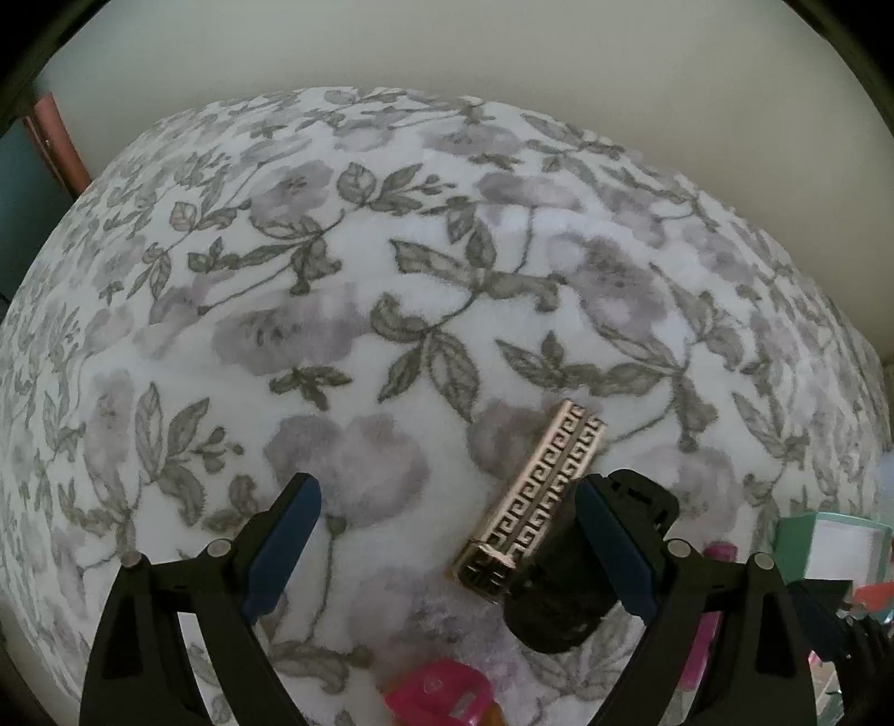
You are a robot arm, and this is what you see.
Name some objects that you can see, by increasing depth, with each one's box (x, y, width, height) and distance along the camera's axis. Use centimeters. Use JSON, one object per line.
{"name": "black plastic object", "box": [503, 470, 176, 183], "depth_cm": 9.2}
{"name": "gold patterned box", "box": [453, 399, 153, 202], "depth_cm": 10.9}

